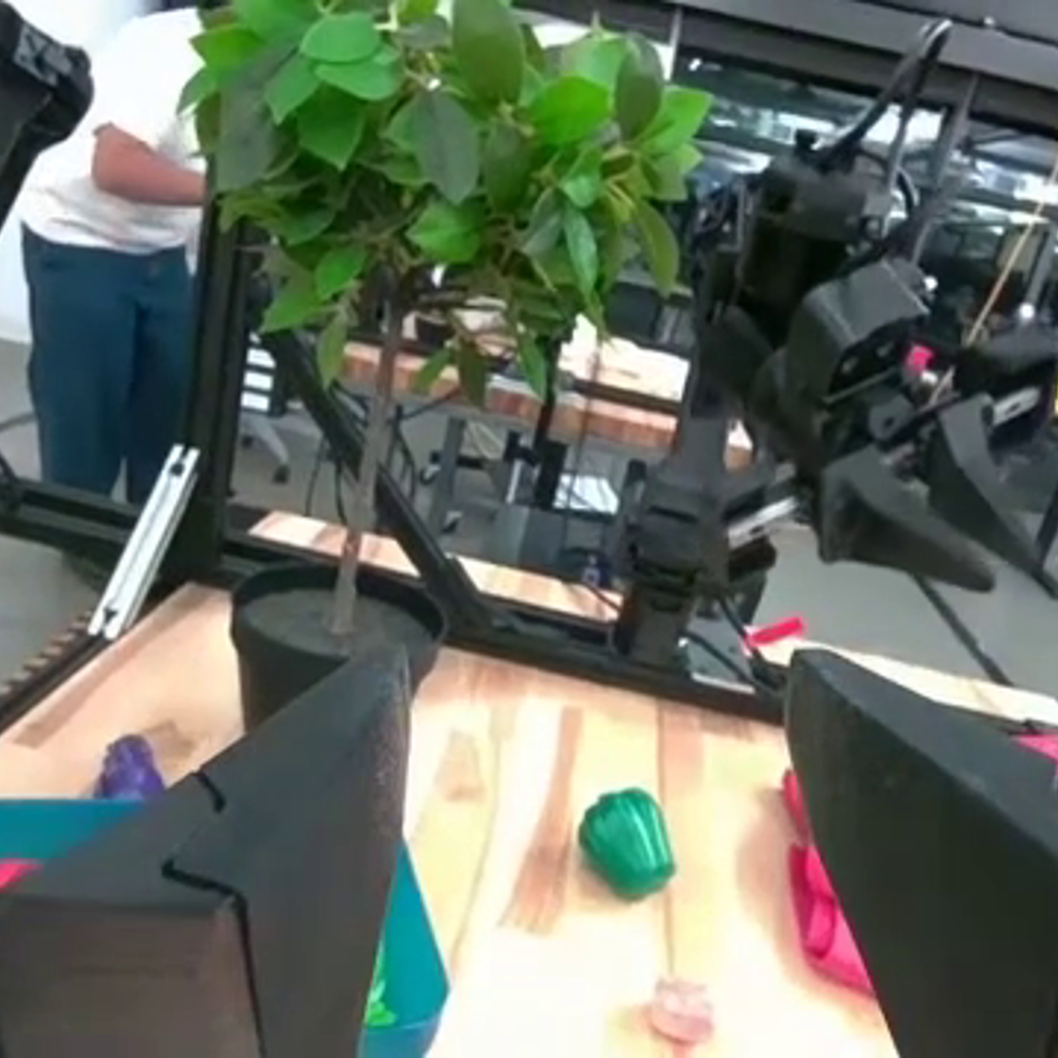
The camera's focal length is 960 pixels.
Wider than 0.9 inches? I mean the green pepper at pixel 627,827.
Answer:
Yes
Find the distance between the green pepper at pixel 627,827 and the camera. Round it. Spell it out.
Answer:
Twenty inches
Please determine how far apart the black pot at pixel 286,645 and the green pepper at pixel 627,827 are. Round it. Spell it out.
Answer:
Eight inches
